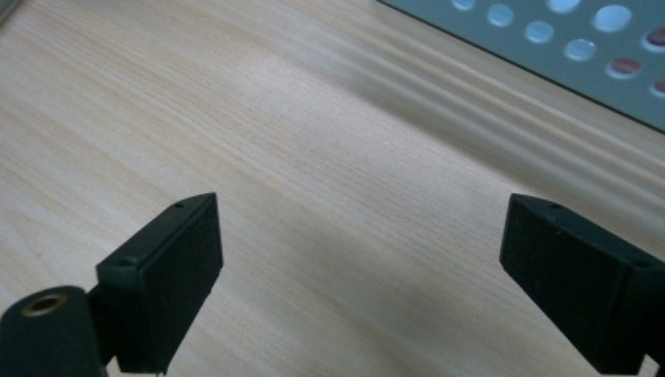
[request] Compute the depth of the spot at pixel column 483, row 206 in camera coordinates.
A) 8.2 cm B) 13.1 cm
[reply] B
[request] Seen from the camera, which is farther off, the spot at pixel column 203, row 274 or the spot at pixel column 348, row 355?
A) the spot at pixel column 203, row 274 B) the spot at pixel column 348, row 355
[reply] B
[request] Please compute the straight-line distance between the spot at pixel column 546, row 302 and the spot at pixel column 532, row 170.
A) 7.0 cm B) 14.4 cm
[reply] A
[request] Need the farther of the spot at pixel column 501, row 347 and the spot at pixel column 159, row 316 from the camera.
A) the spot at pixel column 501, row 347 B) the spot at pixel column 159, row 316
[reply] A
